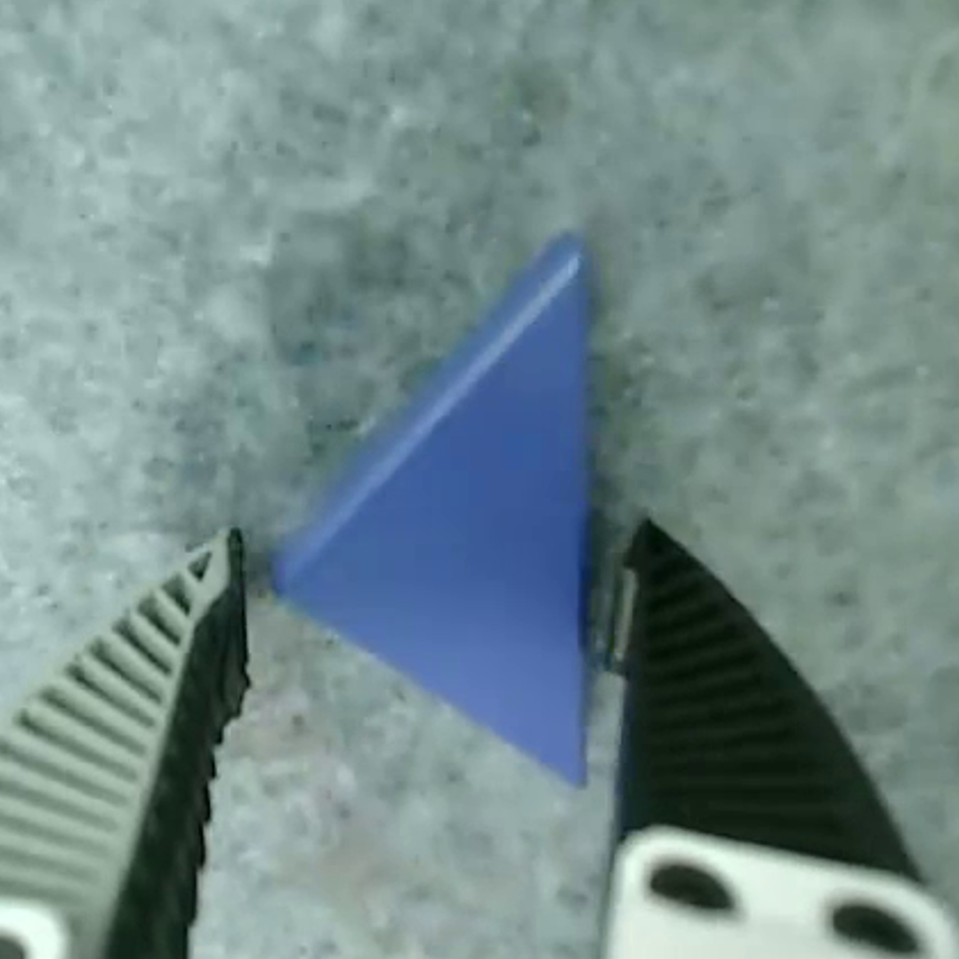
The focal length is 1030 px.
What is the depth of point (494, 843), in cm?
14.4
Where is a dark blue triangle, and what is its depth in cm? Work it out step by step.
Location: (473, 528)
Opposite edges: (319, 503), (593, 509)
Size in pixels = sqrt((593 - 319)^2 + (509 - 503)^2) = 274 px
Actual size: about 3.0 cm
Distance from the camera = focal length * actual size / size in pixels = 1030 * 3.0 / 274 = 11.3 cm
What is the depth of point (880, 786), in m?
0.143
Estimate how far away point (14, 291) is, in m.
0.111
